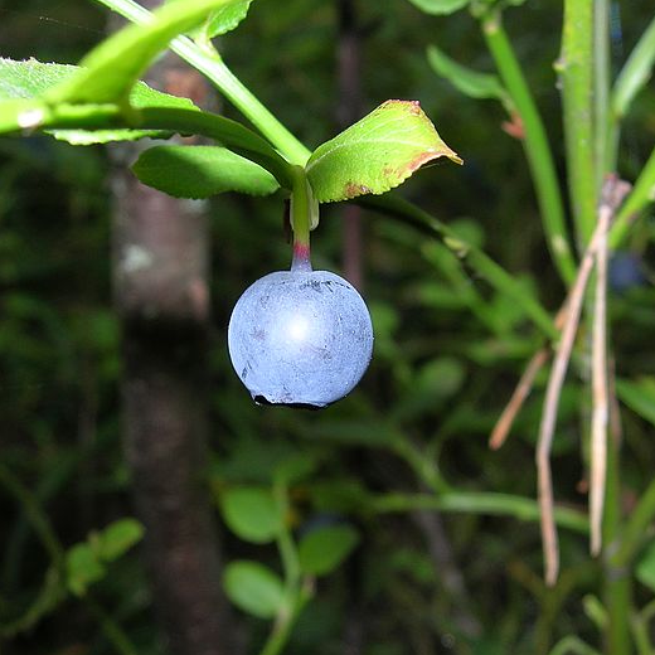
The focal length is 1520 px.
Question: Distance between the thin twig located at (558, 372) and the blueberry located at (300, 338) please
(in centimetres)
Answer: 3.2

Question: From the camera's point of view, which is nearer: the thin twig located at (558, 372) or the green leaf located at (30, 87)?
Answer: green leaf

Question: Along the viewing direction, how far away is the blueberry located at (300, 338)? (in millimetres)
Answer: 90

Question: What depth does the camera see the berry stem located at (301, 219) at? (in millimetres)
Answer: 85

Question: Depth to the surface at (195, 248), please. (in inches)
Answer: 6.1

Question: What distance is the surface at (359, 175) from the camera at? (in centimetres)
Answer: 8.1

